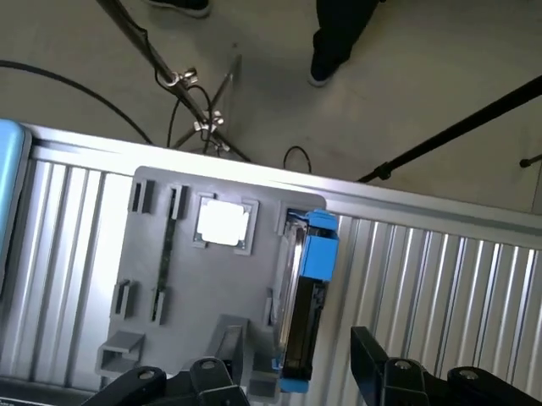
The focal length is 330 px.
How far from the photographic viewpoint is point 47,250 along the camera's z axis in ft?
1.18

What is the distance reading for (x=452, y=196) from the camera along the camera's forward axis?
3.922 ft

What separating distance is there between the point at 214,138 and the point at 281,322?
32.25 inches

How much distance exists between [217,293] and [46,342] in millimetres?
196

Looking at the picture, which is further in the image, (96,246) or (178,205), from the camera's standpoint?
(96,246)

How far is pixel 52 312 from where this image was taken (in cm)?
36.0

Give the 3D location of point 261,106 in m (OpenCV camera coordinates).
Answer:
(-0.033, -0.359, 1.197)

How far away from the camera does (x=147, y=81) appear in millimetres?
1190

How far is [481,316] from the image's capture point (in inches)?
14.48

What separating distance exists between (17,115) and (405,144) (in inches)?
54.99

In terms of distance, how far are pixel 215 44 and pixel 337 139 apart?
56.0 cm

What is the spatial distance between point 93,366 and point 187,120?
954 mm

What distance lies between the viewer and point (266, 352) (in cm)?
35.9

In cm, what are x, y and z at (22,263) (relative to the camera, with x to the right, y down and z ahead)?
(-27.1, 6.2, 36.0)

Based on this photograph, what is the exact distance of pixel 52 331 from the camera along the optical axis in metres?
0.36

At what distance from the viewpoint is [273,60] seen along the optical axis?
1203 mm

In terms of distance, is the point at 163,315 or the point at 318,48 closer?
the point at 163,315

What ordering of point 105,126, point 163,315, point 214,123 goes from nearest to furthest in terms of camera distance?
point 163,315 → point 214,123 → point 105,126

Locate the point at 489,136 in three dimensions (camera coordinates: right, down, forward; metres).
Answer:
(0.806, -0.259, 1.211)

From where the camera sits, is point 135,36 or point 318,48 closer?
point 135,36

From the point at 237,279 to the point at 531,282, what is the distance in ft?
1.07

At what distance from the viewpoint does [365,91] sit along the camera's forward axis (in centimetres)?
121.0

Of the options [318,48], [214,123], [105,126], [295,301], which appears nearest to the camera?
[295,301]
